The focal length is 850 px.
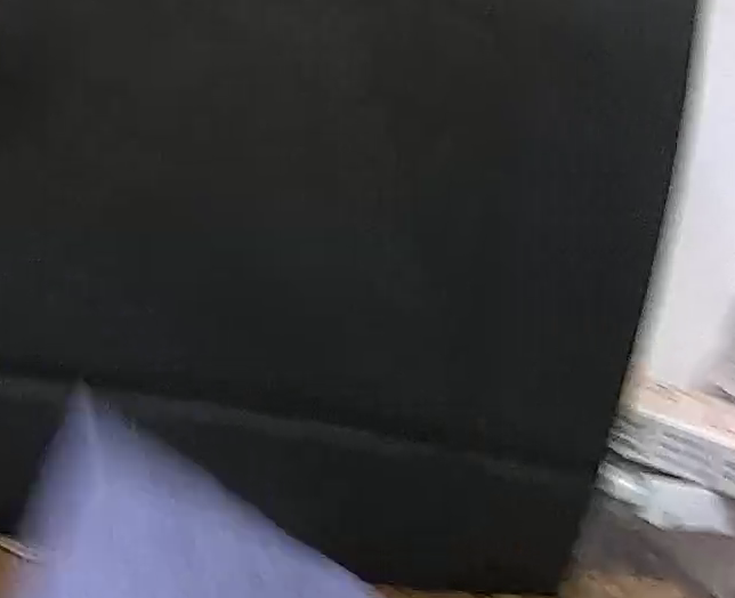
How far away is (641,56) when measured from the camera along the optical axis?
289 millimetres

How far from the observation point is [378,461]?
11.99 inches

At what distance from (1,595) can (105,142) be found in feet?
0.55

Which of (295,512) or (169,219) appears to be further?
(295,512)

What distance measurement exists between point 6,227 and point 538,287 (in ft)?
0.61

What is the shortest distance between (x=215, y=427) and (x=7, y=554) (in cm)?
8.8

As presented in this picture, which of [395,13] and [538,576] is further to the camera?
[538,576]

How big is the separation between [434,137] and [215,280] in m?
0.09

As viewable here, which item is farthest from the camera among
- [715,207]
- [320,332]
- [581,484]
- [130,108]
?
[715,207]

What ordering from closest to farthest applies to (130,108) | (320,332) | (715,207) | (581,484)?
(130,108) < (320,332) < (581,484) < (715,207)

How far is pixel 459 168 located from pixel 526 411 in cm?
9.0

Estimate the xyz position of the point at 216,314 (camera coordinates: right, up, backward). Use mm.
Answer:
(-51, -5, -288)

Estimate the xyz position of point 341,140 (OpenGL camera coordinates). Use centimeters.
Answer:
(-0.7, 5.3, -28.6)

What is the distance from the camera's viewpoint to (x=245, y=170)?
28.2cm

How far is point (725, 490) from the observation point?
0.33 m

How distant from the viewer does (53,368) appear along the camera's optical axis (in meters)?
0.28

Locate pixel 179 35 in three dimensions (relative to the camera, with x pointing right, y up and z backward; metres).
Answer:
(-0.058, 0.089, -0.271)

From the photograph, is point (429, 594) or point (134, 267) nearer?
point (134, 267)

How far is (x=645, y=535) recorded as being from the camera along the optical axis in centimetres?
35.1

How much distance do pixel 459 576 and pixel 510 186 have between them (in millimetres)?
147

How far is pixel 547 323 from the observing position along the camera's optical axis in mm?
304

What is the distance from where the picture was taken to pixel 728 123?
1.420 ft

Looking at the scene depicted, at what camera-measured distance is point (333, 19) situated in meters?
0.28
